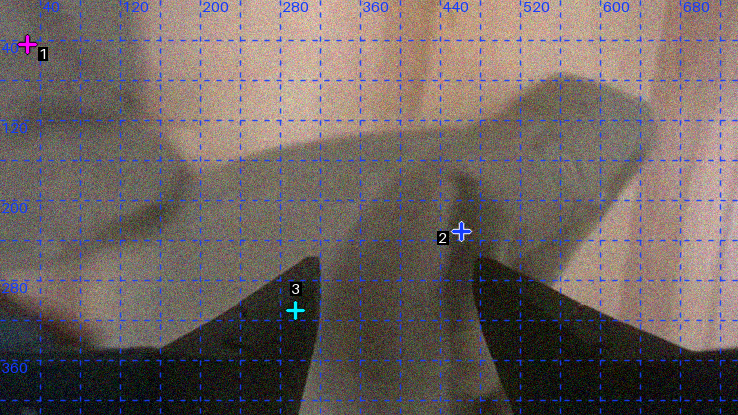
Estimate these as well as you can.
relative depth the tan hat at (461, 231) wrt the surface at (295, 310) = 5.6 centimeters.
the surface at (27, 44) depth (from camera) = 14.8 centimeters.
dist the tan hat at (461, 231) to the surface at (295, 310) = 7.6 centimeters.
